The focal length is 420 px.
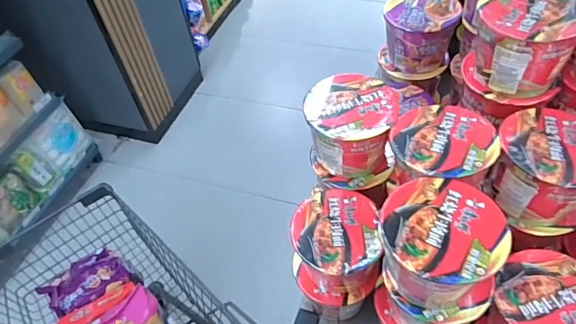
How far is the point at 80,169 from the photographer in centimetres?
203.2

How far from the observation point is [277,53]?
264.6cm

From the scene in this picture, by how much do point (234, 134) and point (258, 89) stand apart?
302 millimetres

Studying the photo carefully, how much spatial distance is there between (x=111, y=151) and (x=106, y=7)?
31.55 inches

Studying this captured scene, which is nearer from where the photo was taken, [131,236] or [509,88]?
[509,88]

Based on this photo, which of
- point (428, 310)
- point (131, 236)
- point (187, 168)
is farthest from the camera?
point (187, 168)

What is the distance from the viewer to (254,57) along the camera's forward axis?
8.580ft

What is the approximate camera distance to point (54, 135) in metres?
1.826

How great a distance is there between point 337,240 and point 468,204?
18.1cm

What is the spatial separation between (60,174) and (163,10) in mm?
904

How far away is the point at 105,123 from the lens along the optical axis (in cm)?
212.0

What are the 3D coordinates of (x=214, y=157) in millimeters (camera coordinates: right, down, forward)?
(-411, -26, 2384)

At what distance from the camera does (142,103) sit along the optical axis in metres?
2.032

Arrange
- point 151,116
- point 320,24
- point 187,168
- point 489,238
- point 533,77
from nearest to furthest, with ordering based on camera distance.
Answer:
point 489,238
point 533,77
point 151,116
point 187,168
point 320,24

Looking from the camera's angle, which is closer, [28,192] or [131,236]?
[131,236]

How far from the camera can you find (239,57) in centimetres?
259.7

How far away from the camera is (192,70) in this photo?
2381mm

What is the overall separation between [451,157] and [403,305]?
7.56 inches

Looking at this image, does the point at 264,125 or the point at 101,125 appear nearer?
the point at 101,125

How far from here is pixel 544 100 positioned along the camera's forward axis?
23.24 inches

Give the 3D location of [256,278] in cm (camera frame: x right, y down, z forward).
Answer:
(-13.2, 49.2, 178.9)

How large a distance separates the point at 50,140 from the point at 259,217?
95.6 centimetres

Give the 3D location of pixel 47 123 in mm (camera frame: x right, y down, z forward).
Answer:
(-1033, -165, 1819)
